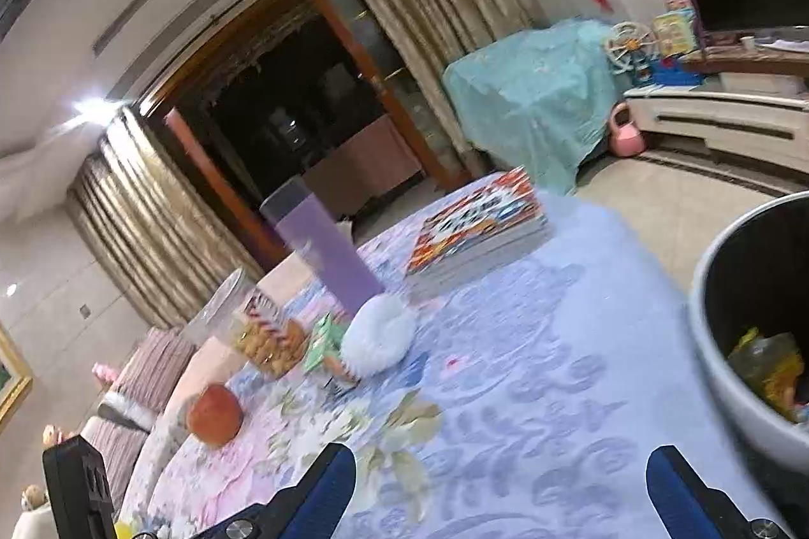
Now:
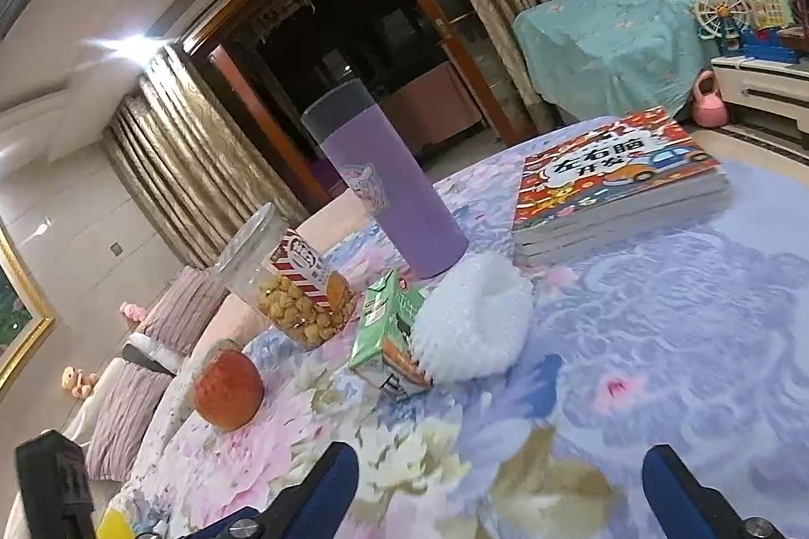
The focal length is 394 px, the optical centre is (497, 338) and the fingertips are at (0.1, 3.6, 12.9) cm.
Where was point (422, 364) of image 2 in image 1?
[347, 367]
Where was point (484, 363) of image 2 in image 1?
[382, 362]
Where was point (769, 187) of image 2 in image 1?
[583, 219]
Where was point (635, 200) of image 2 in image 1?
[481, 246]
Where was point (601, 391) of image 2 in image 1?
[445, 366]
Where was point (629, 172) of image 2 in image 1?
[482, 226]
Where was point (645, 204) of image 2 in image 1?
[488, 248]
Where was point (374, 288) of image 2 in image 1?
[318, 325]
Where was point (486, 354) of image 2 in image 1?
[383, 356]
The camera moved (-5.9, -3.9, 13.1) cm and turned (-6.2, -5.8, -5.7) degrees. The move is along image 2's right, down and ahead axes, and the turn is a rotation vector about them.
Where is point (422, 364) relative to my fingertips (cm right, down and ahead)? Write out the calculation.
In image 1: (347, 367)
Lens distortion: small
Corrected for the turn = (347, 367) rotated by (6.2, 5.8, 5.7) degrees = (391, 311)
Shift in y = 311 − 364 = -53 px
Pixels from centre = 311 − 338 = -27 px
Depth = (focal length × move down − pixels from centre × move ahead) / shift = (394 × (-3.9) − (-27) × 13.1) / (-53) = (-1536.6 − (-353.7)) / (-53) = -1182.9 / (-53) = 22.3 cm
Right of the camera = (x − centre x) × depth / focal length = (422 − 497) × 22.3 / 394 = -4.2 cm
Down from the camera = (y − centre y) × depth / focal length = (364 − 338) × 22.3 / 394 = 1.5 cm
From the fingertips = (right, down, depth) − fingertips = (-4.2, 1.5, 22.3) − (0.1, 3.6, 12.9) = (-4.3, -2.1, 9.4) cm
Would the fingertips close on that exact spot? no
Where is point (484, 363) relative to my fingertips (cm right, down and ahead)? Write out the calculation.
In image 1: (382, 362)
Lens distortion: too large to triangulate
Depth by eye ≈ 21.1 cm
Right of the camera = (x − centre x) × depth / focal length = (484 − 497) × 21.1 / 394 = -0.7 cm
Down from the camera = (y − centre y) × depth / focal length = (363 − 338) × 21.1 / 394 = 1.3 cm
From the fingertips = (right, down, depth) − fingertips = (-0.7, 1.3, 21.1) − (0.1, 3.6, 12.9) = (-0.8, -2.3, 8.2) cm
Would the fingertips close on that exact spot? no
